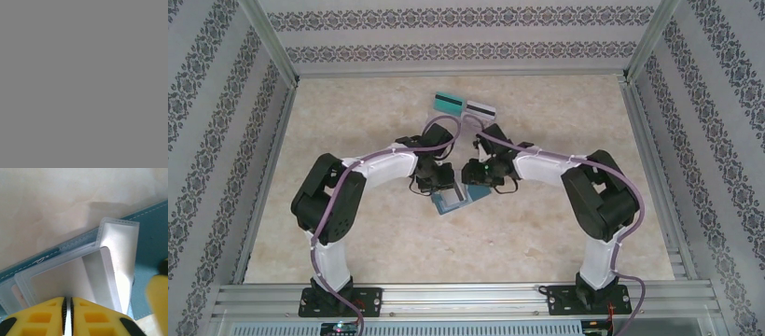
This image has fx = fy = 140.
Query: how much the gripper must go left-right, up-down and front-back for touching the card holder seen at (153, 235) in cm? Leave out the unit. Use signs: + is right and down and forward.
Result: (6.4, -3.9, 3.0)
